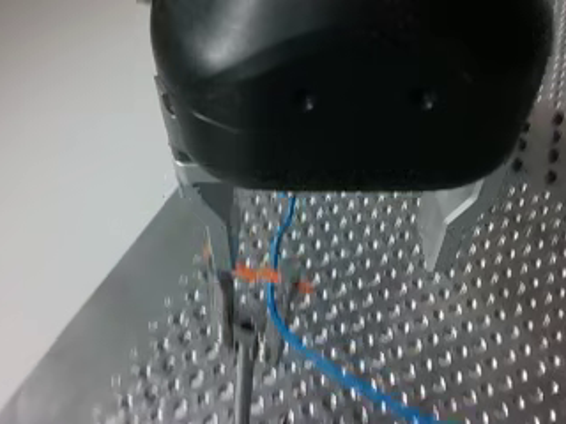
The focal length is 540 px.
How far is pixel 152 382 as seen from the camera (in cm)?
32.6

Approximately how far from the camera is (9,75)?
512mm

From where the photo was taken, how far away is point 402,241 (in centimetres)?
41.5

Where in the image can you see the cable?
(345, 378)

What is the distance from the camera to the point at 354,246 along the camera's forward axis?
1.337 feet

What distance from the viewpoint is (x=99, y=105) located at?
0.495 m

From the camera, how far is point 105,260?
38.3cm

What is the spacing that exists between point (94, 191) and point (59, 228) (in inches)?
1.66

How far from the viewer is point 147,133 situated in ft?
1.559

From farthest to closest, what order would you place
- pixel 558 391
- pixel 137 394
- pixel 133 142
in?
pixel 133 142
pixel 558 391
pixel 137 394

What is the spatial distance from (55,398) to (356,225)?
0.239 metres

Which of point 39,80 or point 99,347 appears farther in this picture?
point 39,80

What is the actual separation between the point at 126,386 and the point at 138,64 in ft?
1.102

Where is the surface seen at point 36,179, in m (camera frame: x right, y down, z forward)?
(-0.194, -0.026, 0.429)

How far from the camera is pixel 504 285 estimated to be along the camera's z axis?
39.5cm

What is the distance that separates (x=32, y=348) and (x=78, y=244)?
8.3 cm

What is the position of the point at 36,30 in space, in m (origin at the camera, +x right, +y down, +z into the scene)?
(-0.254, -0.187, 0.565)

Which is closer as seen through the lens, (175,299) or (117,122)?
(175,299)
